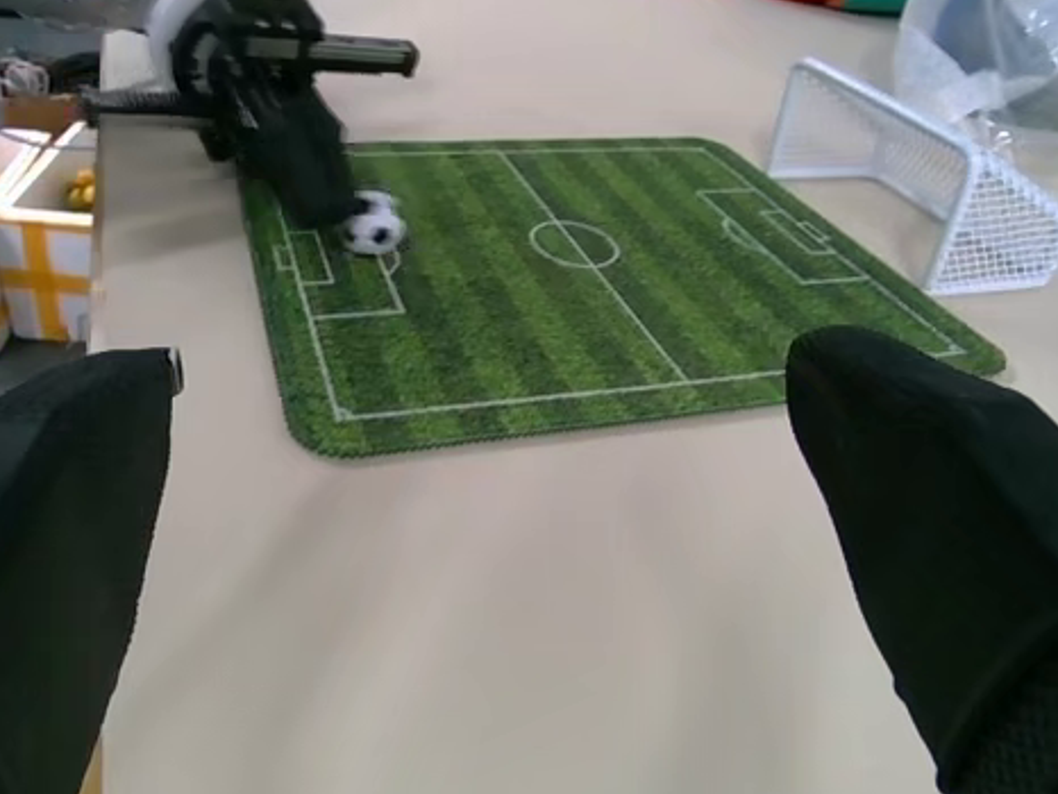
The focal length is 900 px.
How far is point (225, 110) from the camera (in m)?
0.329
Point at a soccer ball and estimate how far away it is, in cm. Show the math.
Location: (375, 232)
Endpoints: (374, 191), (374, 255)
Size in the image = 255 - 191 = 64 px
Real size ≈ 2.4 cm
Depth = focal length × real size / size in the image = 900 × 2.4 / 64 = 33.8 cm
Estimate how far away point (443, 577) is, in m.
0.198
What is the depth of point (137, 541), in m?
0.090
